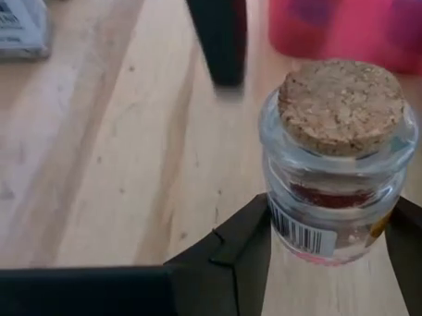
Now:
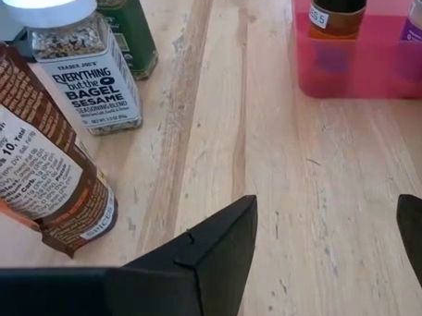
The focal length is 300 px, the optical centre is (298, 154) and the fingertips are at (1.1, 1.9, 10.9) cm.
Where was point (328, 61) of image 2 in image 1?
[306, 6]
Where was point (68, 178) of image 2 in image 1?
out of view
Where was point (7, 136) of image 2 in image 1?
out of view
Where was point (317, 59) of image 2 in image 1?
[293, 1]
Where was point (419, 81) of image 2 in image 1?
[411, 51]
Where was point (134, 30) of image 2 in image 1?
out of view
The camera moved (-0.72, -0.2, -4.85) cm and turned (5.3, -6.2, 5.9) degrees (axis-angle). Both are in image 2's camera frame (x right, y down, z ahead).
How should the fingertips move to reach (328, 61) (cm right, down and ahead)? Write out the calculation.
Same point in image 1: (306, 6)
Lens distortion: small
Corrected for the turn = (306, 6) rotated by (-5.3, 6.2, -5.9) degrees = (324, 37)
Disparity in y = 37 - 61 = -24 px
Pixels from centre = 37 - 154 = -117 px
Depth = (focal length × move down - pixels from centre × move ahead) / disparity = (300 × (-0.2) - (-117) × (-4.85)) / (-24) = (-60 - 567.45) / (-24) = -627.45 / (-24) = 26.1 cm
Right of the camera = (x - centre x) × depth / focal length = (328 - 298) × 26.1 / 300 = 2.6 cm
Down from the camera = (y - centre y) × depth / focal length = (61 - 154) × 26.1 / 300 = -8.1 cm
From the fingertips = (right, down, depth) - fingertips = (2.6, -8.1, 26.1) - (1.1, 1.9, 10.9) = (1.5, -10.0, 15.2) cm
Between the fingers? no
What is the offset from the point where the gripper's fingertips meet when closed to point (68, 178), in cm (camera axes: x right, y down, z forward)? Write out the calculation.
Same point in image 1: out of view, so can't triangulate
Estimated depth ≈ 16.2 cm
Right of the camera ≈ -12.6 cm
Down from the camera ≈ 1.3 cm
From the fingertips = (right, down, depth) - fingertips = (-12.6, 1.3, 16.2) - (1.1, 1.9, 10.9) = (-13.7, -0.6, 5.3) cm
Between the fingers? no
